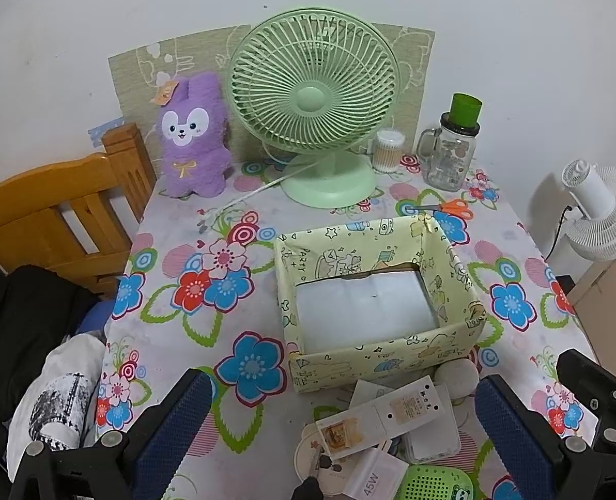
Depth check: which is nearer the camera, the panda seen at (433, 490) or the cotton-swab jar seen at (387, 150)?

The panda.

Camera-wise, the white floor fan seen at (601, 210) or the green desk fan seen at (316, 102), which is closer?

The green desk fan.

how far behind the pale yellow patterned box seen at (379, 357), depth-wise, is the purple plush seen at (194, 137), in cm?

Roughly 22.1 cm.

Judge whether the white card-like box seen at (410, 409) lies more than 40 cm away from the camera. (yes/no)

No.

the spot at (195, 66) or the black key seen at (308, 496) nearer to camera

The black key seen at (308, 496).

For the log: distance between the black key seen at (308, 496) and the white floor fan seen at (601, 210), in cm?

Roughly 87.7 cm.

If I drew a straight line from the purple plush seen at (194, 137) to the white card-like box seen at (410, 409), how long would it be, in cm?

Roughly 50.6 cm.

